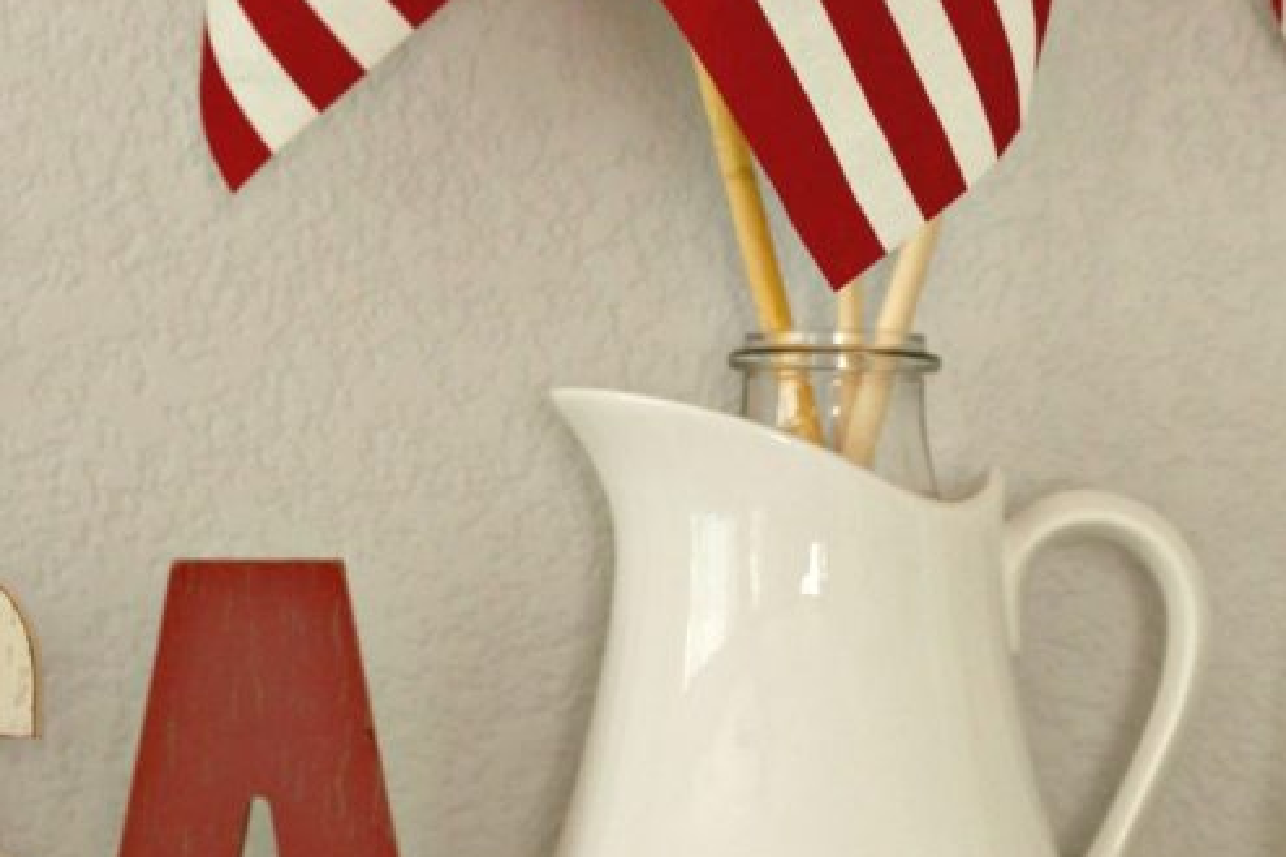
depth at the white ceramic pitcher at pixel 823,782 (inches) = 52.8
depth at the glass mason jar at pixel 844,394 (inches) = 55.1
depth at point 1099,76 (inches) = 58.9
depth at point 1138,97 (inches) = 58.9
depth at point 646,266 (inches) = 58.1
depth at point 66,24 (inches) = 58.2
